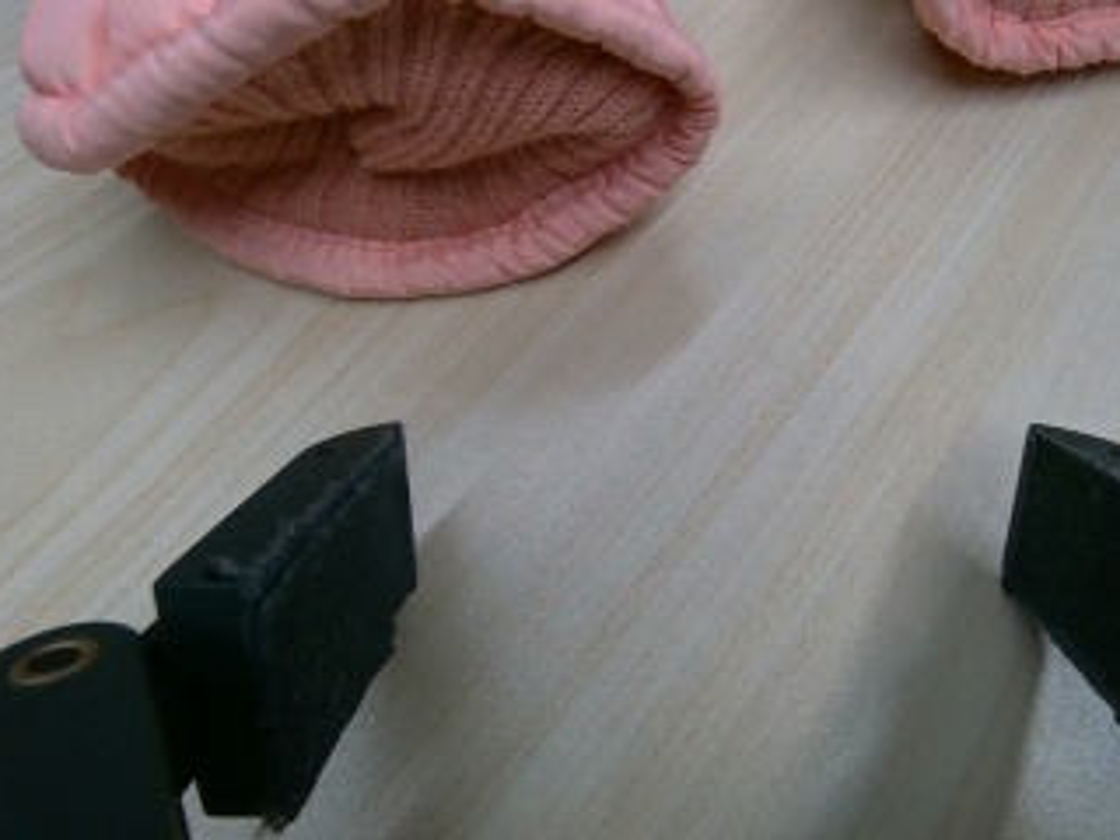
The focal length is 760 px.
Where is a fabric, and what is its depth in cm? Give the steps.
Position in the image: (400, 148)
Edges: (29, 148), (701, 148)
Span in pixels = 701 − 29 = 672 px
True span ≈ 9.0 cm
Depth = focal length × true span / span in pixels = 760 × 9.0 / 672 = 10.2 cm
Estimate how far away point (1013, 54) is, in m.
0.14
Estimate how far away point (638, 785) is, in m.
0.09
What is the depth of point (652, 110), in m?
0.11
